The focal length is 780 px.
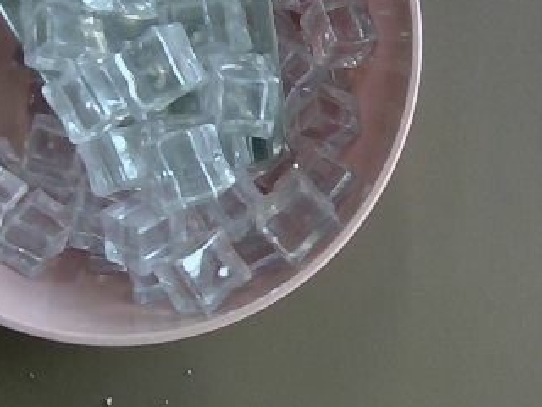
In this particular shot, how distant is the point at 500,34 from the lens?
1.158 feet

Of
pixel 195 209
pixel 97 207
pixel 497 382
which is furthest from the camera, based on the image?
pixel 497 382

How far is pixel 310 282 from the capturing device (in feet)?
1.140

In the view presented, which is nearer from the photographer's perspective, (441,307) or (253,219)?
(253,219)

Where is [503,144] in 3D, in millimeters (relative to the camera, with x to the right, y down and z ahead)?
(105, -27, 348)

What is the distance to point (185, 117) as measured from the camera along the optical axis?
0.882 ft

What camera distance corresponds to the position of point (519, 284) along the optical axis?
341 mm

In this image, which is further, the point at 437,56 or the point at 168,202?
the point at 437,56

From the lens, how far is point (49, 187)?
303 millimetres

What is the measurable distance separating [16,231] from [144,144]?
0.210 ft

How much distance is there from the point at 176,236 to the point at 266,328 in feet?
0.296

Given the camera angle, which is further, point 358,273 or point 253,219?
point 358,273

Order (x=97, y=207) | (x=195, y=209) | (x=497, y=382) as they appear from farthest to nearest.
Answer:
(x=497, y=382)
(x=97, y=207)
(x=195, y=209)

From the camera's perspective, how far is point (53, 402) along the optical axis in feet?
1.150

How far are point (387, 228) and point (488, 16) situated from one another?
0.351 ft

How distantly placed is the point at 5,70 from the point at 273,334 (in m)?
0.159

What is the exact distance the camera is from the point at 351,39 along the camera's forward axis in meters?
0.301

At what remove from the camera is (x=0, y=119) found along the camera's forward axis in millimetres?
342

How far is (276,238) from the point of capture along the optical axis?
27.8cm

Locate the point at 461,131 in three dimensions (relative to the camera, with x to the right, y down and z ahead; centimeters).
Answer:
(8.6, -3.3, 35.0)

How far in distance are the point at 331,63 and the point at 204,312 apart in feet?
0.361

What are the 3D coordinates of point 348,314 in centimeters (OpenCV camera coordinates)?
(3.4, 4.9, 34.5)

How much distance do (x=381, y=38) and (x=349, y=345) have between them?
0.133 meters
